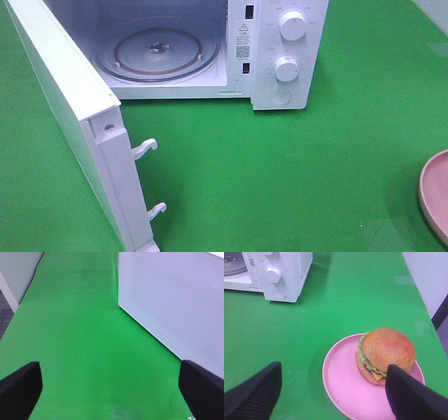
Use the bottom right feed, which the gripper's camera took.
end effector lateral offset to the burger @ (386, 354) (inches) ... right 4
jaw tips to the burger @ (386, 354) forward along the gripper's pointing direction (inches) ... 7
the round pink plate @ (343, 385) separation from fingertips (inches) ... 10
